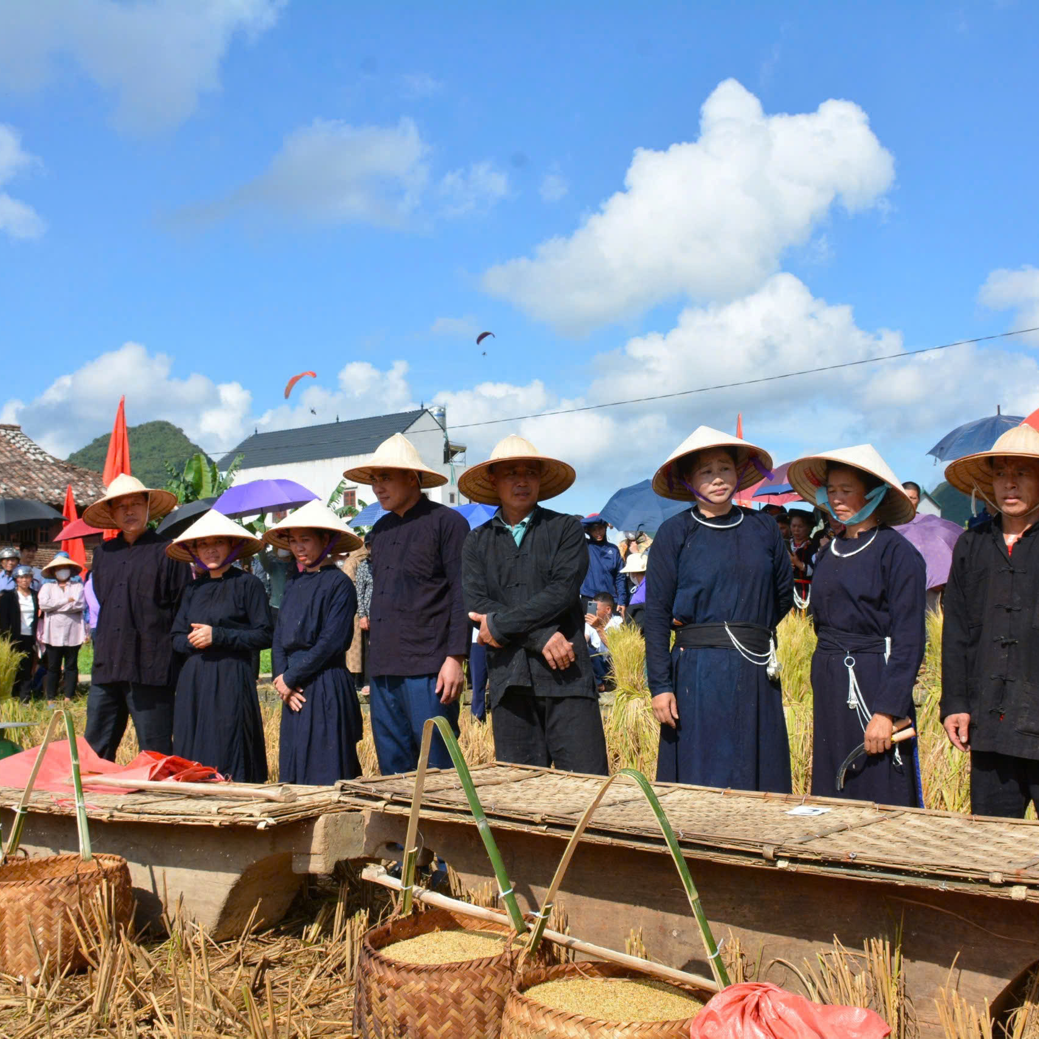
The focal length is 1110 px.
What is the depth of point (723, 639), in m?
4.254
